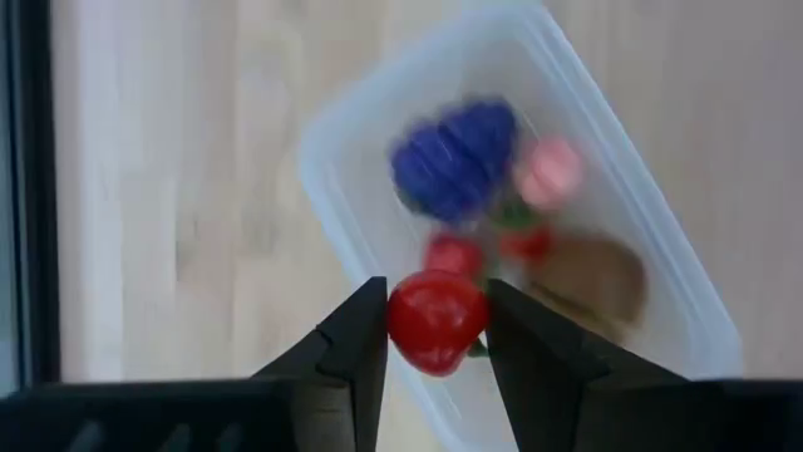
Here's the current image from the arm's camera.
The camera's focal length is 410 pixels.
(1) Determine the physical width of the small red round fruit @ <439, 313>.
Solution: 2.2 cm.
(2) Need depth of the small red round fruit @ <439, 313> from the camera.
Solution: 9.3 cm.
